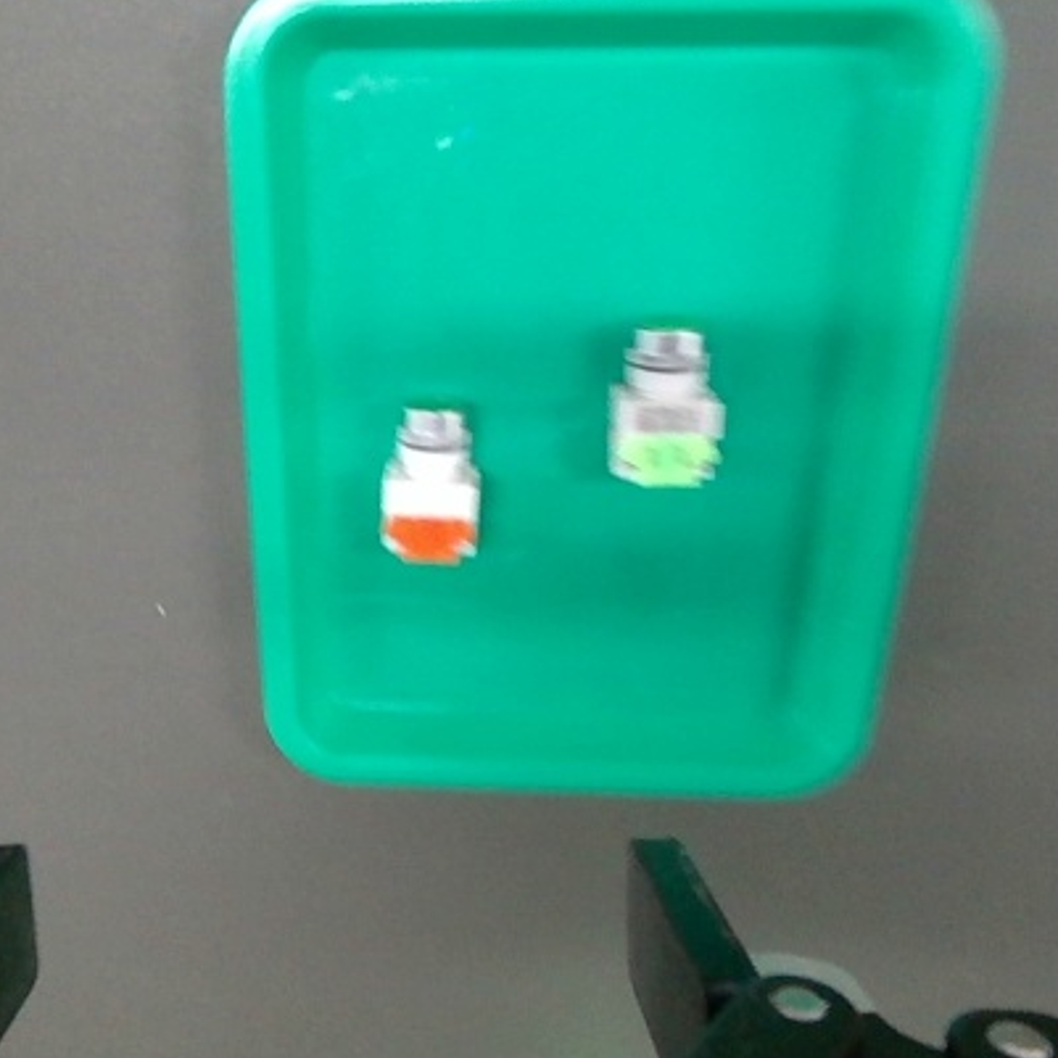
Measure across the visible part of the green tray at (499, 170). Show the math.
Physical size ≈ 26.1 cm
Edge pixels: (244, 379), (937, 379)
Apparent size = 937 − 244 = 693 px
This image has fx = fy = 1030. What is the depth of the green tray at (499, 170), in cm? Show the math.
Distance from the camera = focal length × physical size ÷ apparent size = 1030 × 26.1 ÷ 693 = 38.8 cm
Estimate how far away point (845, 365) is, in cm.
40.5
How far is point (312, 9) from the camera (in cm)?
34.9
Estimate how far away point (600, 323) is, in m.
0.41
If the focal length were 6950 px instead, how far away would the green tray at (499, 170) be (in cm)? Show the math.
Distance from the camera = focal length × physical size ÷ apparent size = 6950 × 26.1 ÷ 693 = 261.8 cm
